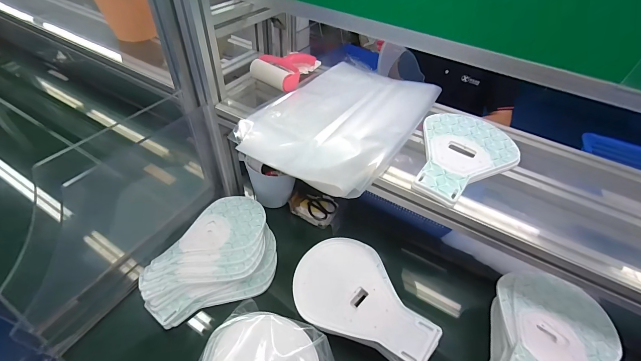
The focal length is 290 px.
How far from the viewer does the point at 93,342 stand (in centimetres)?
56.2

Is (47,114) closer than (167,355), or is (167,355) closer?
(167,355)

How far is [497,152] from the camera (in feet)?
1.74

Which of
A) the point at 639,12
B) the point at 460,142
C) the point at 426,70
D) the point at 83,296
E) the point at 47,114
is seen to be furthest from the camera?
the point at 47,114

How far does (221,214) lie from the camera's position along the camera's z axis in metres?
0.71

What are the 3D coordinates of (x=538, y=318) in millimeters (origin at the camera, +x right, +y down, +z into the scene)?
(407, 256, 543)

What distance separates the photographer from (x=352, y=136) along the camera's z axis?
532 mm

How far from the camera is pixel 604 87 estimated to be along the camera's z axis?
37.9cm

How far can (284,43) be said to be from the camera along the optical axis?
0.73 meters

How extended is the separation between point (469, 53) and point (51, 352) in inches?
35.60

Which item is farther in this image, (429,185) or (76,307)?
(76,307)

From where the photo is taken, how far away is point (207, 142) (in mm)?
709

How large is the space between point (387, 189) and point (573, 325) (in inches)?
16.89

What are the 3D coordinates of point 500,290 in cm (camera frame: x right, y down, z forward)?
(35.6, 21.9, 57.8)

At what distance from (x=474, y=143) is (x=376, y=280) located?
31.7cm

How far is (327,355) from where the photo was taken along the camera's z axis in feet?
1.55

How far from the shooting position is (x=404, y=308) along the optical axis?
513 millimetres

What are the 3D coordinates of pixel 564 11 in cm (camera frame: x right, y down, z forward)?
(39.5, -27.4, 47.1)

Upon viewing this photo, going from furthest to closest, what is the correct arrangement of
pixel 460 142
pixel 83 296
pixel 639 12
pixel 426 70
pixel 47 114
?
pixel 47 114 → pixel 426 70 → pixel 83 296 → pixel 460 142 → pixel 639 12

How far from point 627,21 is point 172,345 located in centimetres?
89.5

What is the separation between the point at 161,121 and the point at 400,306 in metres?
1.79

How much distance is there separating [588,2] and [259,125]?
55.4cm
